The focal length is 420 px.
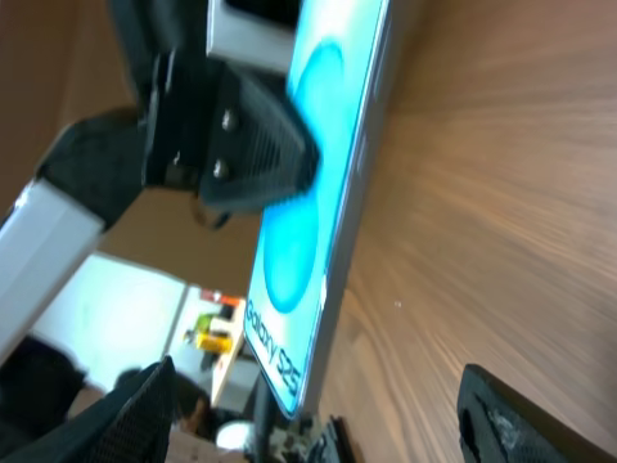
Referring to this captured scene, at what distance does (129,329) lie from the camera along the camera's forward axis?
2.481 meters

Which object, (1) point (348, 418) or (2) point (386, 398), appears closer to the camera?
(2) point (386, 398)

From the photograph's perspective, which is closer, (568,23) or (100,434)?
(100,434)

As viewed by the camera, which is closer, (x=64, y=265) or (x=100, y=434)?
(x=100, y=434)

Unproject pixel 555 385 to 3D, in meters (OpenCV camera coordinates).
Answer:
(0.187, 0.116, 0.309)

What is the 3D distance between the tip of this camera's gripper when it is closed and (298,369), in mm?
31

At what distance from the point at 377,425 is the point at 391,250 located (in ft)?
0.813

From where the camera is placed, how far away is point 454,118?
58.1cm

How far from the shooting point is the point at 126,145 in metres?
0.264

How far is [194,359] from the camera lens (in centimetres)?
259.8

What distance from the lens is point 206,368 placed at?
246.5 centimetres

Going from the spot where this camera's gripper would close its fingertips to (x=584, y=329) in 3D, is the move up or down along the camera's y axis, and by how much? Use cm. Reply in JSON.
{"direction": "down", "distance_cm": 3.8}

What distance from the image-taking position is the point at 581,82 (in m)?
0.379

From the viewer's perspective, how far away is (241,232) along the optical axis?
0.926 metres

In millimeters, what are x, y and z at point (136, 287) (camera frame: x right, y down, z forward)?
(-1017, 332, 2492)

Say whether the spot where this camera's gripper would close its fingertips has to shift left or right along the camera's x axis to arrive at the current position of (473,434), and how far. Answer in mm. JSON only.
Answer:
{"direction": "right", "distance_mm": 33}

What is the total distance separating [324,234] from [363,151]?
0.026 meters

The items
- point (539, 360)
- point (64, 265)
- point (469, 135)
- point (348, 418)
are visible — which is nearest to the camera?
point (64, 265)

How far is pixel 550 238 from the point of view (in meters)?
0.357

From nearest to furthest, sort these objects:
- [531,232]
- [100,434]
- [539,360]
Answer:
[100,434] < [539,360] < [531,232]

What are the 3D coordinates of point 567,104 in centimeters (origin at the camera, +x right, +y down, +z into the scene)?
(24.6, -12.0, 38.7)

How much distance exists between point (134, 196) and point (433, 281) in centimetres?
36.1

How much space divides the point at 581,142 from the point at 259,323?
13.65 inches

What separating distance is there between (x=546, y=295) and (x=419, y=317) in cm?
18.6

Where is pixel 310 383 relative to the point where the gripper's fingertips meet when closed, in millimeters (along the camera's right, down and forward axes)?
(-1, 10, 28)

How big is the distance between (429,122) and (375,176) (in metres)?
0.168

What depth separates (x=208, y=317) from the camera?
2.452 metres
